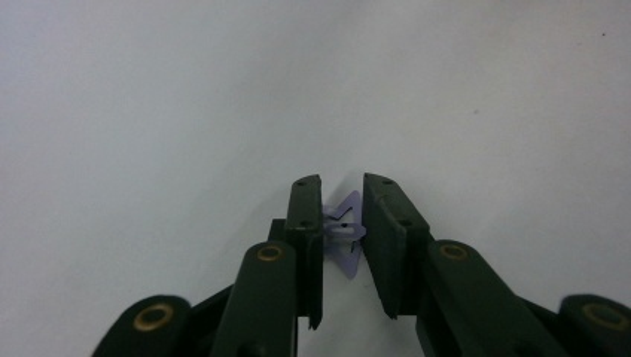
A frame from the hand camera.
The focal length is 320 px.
1. How far does the spot at pixel (x=353, y=45) sit from the spot at pixel (x=76, y=265)?
a) 149 millimetres
b) 587 millimetres
c) 296 millimetres
d) 75 millimetres
a
2. Depth reading at the spot at pixel (x=76, y=265)?
a) 74 millimetres
b) 134 millimetres
c) 243 millimetres
b
3. Tell me the distance from the camera to the spot at pixel (x=466, y=150).
a) 312 millimetres
b) 191 millimetres
c) 117 millimetres
c
4. Quick one: depth of the spot at pixel (x=353, y=45)?
a) 78 millimetres
b) 44 millimetres
c) 138 millimetres
c
5. Let me check the distance from the spot at pixel (x=55, y=278) to the spot at pixel (x=58, y=20).
a) 306 millimetres
b) 63 millimetres
c) 139 millimetres
d) 673 millimetres
c
6. Tell me how far into the scene the spot at pixel (x=536, y=217) sits, measured from the camera.
a) 190 millimetres
b) 107 millimetres
b
7. Looking at this photo, what's the depth of the spot at pixel (x=55, y=278)?
a) 190 millimetres
b) 95 millimetres
c) 67 millimetres
d) 135 millimetres
d
8. Could you estimate how far the spot at pixel (x=350, y=311) is from the camera?
a) 243 millimetres
b) 50 millimetres
c) 111 millimetres
c
